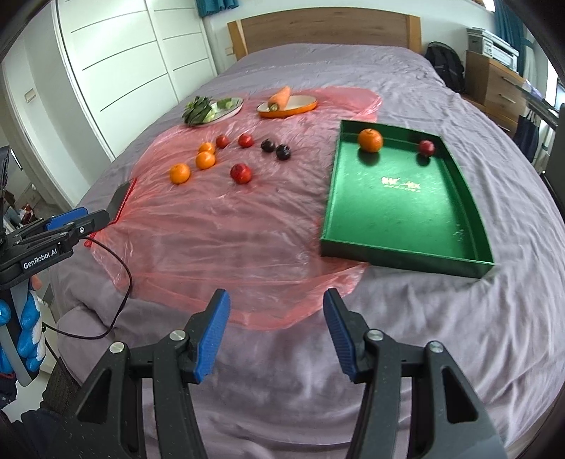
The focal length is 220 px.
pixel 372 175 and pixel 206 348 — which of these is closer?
pixel 206 348

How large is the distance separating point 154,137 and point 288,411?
0.821 metres

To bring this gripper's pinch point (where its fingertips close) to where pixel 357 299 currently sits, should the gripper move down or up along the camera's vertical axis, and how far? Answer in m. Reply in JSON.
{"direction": "down", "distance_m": 0.026}

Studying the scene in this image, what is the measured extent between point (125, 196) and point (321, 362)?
0.533 m

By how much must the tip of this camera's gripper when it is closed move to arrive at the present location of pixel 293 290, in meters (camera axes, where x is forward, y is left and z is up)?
(0.087, -0.017, -0.018)

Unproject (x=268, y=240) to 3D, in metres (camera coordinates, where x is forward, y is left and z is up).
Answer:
(0.264, 0.008, -0.004)

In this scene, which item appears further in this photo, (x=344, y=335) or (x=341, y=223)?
(x=341, y=223)

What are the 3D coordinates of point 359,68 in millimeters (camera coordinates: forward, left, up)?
(816, -435, 875)

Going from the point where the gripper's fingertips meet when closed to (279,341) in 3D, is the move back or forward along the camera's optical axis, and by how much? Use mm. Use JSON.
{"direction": "forward", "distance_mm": 62}

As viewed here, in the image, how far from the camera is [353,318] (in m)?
0.087

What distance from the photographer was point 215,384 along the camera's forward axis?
0.595 ft

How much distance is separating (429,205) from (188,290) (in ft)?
1.122

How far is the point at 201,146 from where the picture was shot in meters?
0.445

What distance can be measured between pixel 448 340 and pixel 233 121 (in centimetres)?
64.0

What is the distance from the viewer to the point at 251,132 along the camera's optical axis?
0.463 m

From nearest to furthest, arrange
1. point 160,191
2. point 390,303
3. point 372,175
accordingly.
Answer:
point 390,303
point 372,175
point 160,191

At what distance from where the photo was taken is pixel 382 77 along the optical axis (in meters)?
0.693

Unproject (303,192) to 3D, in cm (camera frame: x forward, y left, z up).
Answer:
(30.3, -4.0, 6.3)

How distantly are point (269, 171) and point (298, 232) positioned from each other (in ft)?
0.461

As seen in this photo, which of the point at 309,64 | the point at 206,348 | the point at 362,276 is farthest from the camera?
the point at 309,64

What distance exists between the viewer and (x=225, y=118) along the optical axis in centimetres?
56.8

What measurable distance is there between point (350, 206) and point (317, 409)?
0.242 m

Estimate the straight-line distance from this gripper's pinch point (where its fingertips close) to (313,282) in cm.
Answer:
8.8

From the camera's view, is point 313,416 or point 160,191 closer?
point 313,416

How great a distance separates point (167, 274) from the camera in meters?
0.263

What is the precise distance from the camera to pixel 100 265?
1.016 feet

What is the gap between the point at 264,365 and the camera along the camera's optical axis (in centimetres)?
18.1
